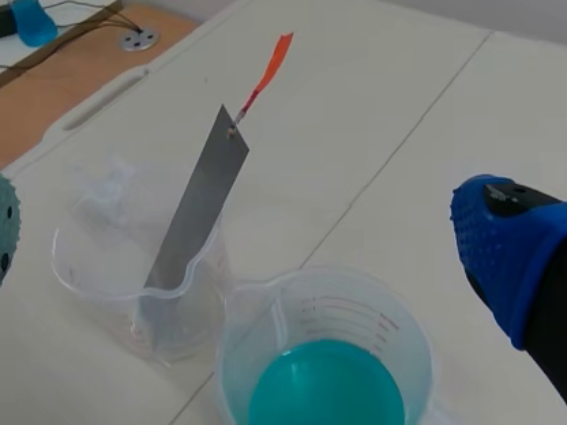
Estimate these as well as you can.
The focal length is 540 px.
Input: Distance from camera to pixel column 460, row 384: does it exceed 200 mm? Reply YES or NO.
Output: YES
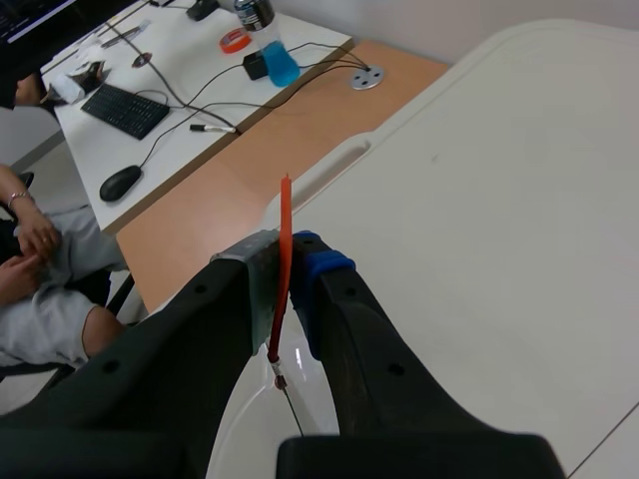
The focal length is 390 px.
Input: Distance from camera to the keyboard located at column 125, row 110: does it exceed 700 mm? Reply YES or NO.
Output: YES
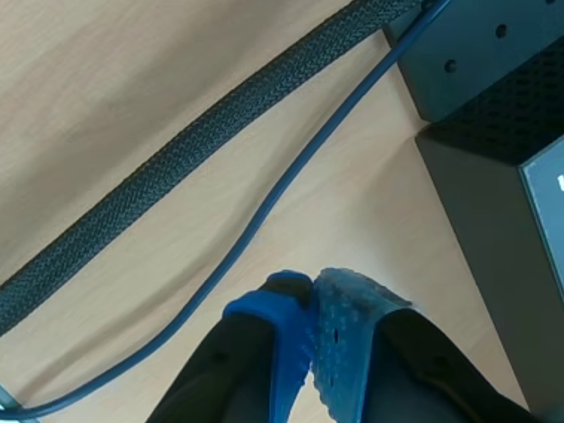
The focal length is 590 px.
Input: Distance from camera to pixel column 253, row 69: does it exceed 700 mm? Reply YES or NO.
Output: NO
